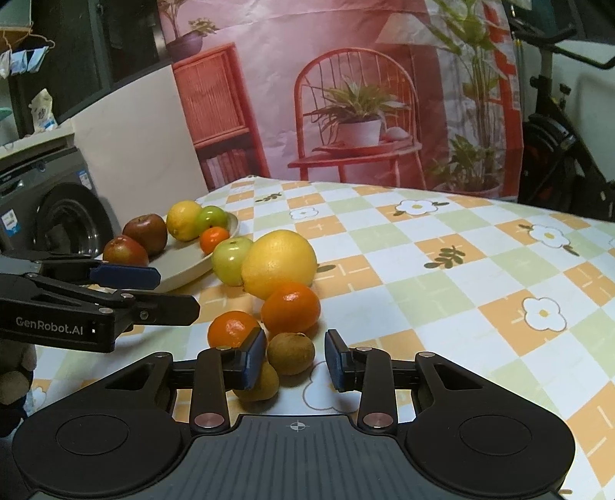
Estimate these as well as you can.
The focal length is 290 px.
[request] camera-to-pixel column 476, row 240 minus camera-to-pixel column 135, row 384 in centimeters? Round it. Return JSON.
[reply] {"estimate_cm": 18}
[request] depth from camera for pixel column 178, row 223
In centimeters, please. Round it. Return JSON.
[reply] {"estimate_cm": 36}
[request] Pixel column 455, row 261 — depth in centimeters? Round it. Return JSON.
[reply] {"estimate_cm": 23}
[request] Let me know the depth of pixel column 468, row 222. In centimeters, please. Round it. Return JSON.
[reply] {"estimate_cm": 29}
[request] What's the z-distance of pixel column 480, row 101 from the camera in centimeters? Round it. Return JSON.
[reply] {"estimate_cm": 75}
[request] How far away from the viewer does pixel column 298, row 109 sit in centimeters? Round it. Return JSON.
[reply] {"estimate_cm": 78}
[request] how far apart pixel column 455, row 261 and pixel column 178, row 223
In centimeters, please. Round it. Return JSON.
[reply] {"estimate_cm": 33}
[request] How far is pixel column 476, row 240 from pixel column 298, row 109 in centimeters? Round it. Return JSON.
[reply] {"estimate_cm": 72}
